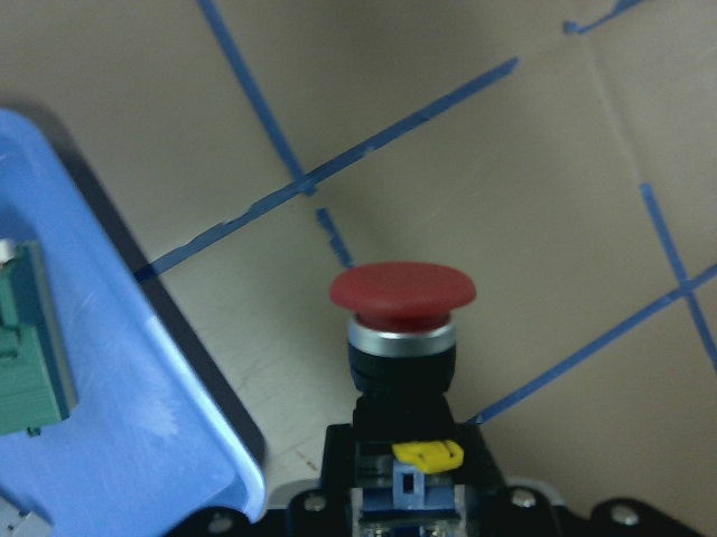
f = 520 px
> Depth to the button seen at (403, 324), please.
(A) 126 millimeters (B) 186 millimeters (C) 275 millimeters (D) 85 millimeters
(A) 126 millimeters
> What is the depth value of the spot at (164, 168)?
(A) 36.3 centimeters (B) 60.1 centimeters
(A) 36.3 centimeters
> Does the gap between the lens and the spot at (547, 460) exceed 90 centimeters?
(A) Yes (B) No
(B) No
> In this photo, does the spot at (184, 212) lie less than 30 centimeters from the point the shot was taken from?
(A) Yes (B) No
(B) No
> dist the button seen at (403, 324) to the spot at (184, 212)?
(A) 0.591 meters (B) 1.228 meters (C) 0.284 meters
(C) 0.284 meters
